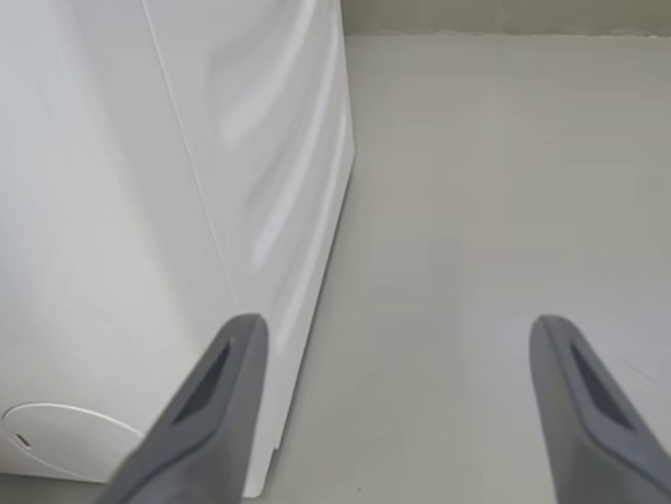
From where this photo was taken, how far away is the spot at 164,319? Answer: Around 32.5 centimeters.
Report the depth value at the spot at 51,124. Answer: The depth is 25.2 centimeters.
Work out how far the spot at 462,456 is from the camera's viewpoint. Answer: It's about 48.7 centimeters away.
